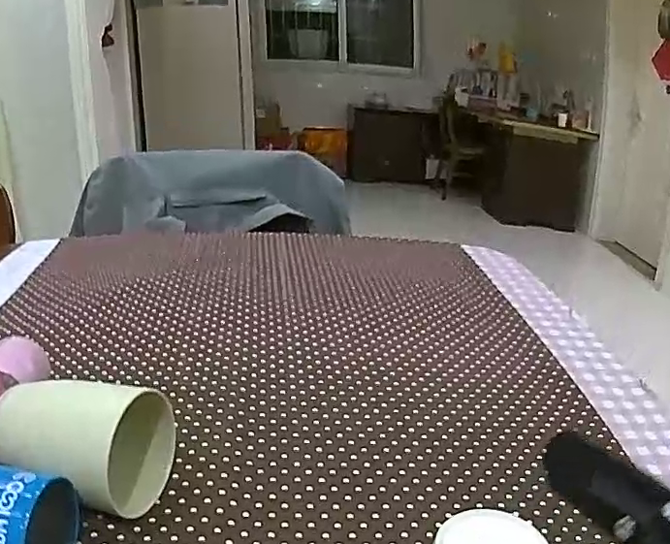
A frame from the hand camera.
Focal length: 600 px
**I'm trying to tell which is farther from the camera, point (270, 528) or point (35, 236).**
Probably point (35, 236).

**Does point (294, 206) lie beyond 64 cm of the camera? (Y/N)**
Y

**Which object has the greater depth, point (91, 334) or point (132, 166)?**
Point (132, 166) lies farther out.

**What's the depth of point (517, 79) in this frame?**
Its depth is about 491.1 cm.

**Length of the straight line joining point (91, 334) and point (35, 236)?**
Just about 205.6 cm.

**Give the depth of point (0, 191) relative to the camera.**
Looks like 96.9 cm.

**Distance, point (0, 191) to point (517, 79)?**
It's about 479.3 cm.

